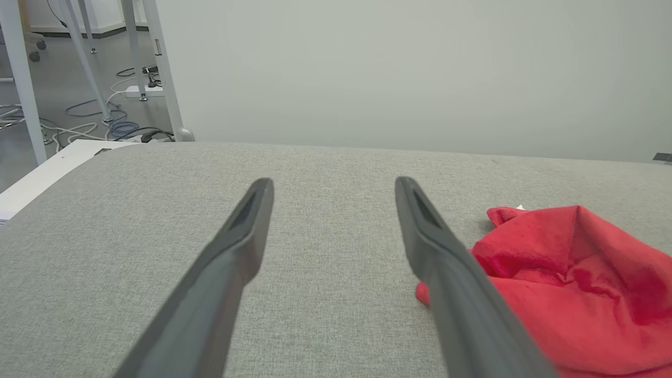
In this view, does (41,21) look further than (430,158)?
Yes

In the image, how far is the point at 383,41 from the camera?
1.982 ft

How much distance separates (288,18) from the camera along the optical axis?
584 mm

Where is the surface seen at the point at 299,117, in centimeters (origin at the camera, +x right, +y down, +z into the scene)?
(-8.6, -17.0, 71.8)

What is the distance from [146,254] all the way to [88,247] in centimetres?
6.4

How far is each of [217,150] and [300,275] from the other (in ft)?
0.887

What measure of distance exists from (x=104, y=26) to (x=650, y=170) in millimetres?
3368

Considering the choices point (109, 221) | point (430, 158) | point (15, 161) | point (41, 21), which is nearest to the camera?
point (109, 221)

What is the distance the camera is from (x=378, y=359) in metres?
0.236

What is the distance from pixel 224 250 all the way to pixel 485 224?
1.104 feet

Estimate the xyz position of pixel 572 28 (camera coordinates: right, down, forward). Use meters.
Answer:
(0.450, -0.304, 0.571)

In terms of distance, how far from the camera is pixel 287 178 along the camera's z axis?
403 millimetres

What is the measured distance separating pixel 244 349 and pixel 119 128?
54.45 inches

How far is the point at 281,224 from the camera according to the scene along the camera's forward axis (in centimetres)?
33.3

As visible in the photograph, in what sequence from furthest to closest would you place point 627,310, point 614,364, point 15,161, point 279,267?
point 15,161 → point 279,267 → point 627,310 → point 614,364

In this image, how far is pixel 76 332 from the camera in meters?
0.232

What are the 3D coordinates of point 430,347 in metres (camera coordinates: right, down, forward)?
(0.072, 0.120, 0.246)

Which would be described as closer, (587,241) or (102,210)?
(587,241)

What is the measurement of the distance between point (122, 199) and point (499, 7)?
0.690 meters

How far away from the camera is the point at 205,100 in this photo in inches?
27.77

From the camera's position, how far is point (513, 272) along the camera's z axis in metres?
0.249

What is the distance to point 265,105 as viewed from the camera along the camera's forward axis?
0.704 metres

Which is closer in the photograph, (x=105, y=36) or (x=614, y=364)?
(x=614, y=364)
